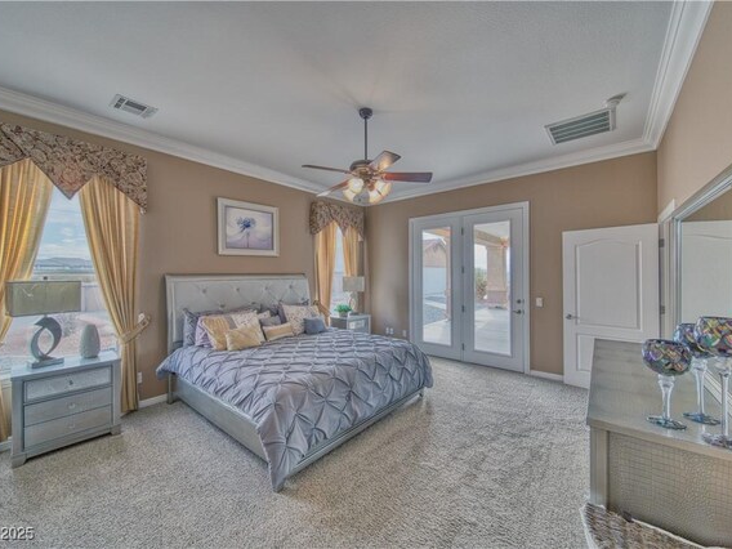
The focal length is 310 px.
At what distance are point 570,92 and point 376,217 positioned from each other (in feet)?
12.3

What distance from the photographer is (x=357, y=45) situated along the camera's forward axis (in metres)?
2.06

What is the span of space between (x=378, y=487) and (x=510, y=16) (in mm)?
3062

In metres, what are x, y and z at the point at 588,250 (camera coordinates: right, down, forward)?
(2.67, -0.28, 3.68)

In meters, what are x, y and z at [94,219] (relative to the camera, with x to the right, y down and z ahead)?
(-2.63, -0.53, 3.09)

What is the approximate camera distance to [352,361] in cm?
277

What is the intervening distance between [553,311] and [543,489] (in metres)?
2.57

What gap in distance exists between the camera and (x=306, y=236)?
5101 millimetres

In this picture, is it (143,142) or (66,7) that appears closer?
(66,7)

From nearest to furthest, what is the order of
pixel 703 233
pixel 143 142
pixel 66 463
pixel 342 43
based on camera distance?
pixel 703 233, pixel 342 43, pixel 66 463, pixel 143 142

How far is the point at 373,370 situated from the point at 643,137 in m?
3.80

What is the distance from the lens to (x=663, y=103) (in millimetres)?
2589

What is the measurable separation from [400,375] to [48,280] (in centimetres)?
319

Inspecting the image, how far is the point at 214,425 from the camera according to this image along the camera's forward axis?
2941 millimetres

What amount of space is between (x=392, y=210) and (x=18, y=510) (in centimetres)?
529

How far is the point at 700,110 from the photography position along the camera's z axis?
6.05 feet

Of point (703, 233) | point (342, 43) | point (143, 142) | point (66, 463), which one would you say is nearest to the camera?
point (703, 233)

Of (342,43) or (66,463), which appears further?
(66,463)

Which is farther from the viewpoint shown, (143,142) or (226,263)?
(226,263)

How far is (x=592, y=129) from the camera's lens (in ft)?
10.4

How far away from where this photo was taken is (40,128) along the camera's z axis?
286 centimetres

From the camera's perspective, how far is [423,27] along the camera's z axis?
1.89m

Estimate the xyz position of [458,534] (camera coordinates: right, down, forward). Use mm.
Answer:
(513, 1444, 1721)
